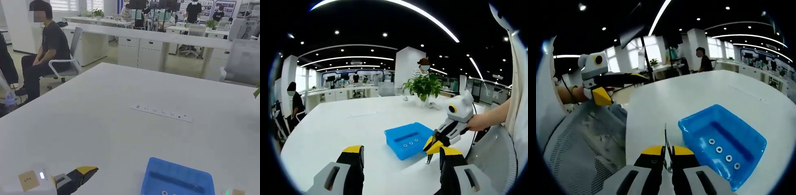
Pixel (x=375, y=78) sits 123.6 in from the camera.
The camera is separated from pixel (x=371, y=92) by 101.0 in.
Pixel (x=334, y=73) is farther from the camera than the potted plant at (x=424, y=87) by 130.8 in.
